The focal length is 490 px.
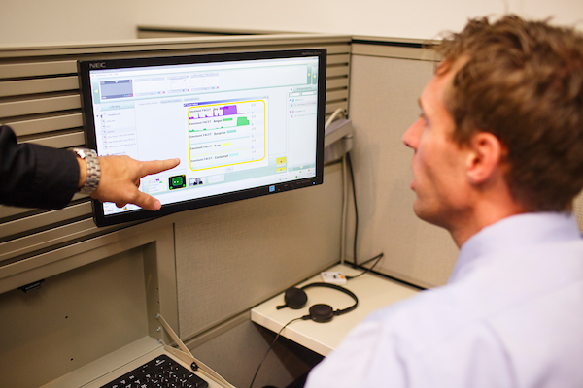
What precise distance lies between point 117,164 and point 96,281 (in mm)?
317

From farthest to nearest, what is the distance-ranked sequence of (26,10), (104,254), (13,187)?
(26,10) > (104,254) > (13,187)

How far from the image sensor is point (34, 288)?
877 millimetres

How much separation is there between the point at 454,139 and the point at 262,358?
0.91 m

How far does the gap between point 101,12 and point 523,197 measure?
2.07 meters

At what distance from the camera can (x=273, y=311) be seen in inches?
48.7

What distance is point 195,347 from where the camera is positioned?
1.15m

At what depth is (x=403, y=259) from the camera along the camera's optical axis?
1.37 metres

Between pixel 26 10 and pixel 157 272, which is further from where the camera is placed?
pixel 26 10

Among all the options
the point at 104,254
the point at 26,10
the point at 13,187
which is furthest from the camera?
the point at 26,10

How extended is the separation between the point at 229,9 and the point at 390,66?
3.50 feet

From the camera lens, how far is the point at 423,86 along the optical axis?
1.22 metres

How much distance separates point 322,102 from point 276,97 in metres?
0.13

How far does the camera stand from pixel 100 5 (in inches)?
84.4

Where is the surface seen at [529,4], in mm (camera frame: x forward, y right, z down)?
(1376, 670, -536)

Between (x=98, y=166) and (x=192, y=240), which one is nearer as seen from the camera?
(x=98, y=166)

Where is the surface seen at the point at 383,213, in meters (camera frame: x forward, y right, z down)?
(1.38, 0.26, 0.06)

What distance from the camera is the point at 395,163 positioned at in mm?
1316

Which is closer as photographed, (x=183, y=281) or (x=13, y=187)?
(x=13, y=187)

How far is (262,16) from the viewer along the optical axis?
2033 millimetres

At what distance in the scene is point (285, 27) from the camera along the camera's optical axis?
1990 mm

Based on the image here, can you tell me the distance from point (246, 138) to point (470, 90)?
502 mm

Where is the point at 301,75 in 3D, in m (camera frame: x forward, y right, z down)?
(1.05, 0.02, -0.26)
